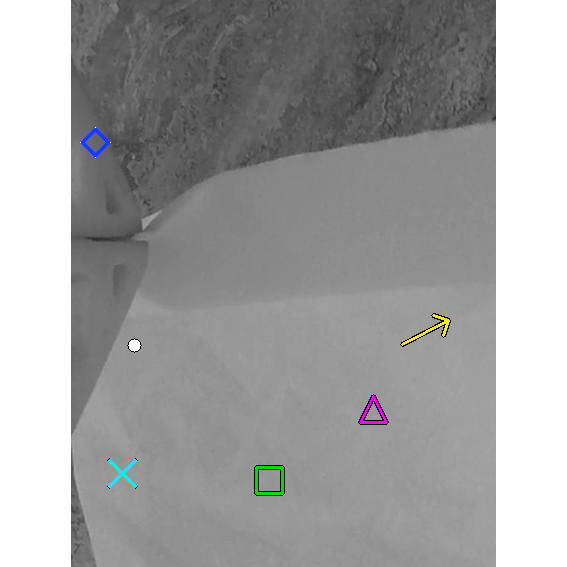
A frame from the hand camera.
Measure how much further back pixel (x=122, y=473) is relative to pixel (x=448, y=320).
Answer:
4.2 centimeters
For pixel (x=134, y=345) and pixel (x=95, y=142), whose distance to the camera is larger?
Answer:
pixel (x=134, y=345)
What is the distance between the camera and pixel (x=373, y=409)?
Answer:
16.2 centimeters
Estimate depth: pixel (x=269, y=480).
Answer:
17.7 centimeters
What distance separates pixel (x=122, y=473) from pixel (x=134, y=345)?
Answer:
4.4 centimeters
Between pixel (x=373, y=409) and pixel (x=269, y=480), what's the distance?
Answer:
4.3 centimeters
